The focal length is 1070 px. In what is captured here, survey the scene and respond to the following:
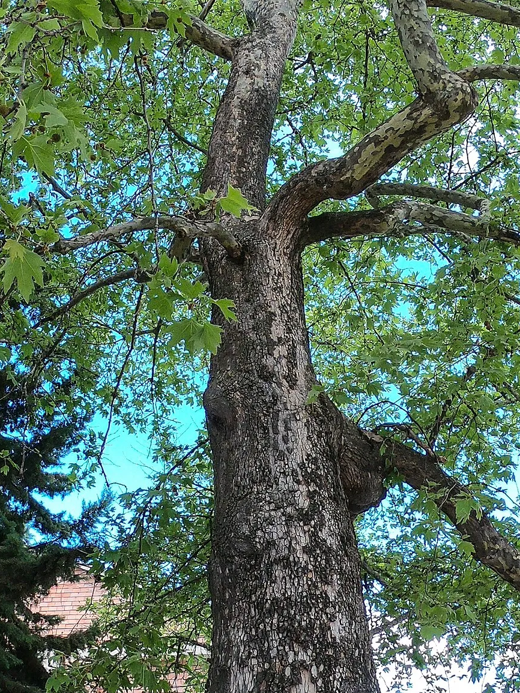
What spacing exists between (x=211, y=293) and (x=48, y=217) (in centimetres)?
204

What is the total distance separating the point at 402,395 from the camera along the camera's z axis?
8736mm

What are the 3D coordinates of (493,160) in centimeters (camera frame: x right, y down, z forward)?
(201, -159, 923)

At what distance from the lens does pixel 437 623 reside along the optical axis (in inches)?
305

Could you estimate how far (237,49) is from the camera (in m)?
8.63

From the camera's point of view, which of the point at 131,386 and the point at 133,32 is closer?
the point at 133,32

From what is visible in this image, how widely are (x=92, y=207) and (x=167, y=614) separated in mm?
3435

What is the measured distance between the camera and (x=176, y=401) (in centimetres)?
1347

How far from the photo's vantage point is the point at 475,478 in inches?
327

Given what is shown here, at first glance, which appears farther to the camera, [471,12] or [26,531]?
[26,531]

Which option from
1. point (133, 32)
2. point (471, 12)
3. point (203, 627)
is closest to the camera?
point (133, 32)

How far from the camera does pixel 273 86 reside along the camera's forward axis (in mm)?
8385

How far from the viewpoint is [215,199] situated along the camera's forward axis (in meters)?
5.81

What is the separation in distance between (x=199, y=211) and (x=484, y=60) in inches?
223

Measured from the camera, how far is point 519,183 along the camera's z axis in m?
10.1

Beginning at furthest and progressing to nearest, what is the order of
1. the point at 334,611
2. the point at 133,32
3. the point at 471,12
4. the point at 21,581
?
the point at 21,581
the point at 471,12
the point at 334,611
the point at 133,32

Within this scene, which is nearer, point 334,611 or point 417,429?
point 334,611

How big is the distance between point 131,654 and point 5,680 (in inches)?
119

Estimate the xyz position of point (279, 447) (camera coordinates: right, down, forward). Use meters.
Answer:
(0.11, 0.60, 6.26)

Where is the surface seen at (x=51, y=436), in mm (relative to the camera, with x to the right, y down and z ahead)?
(-2449, 1068, 12497)

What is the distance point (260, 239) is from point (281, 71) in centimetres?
219

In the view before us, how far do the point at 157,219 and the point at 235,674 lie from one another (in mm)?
2427

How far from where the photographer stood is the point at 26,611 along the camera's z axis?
11.6m
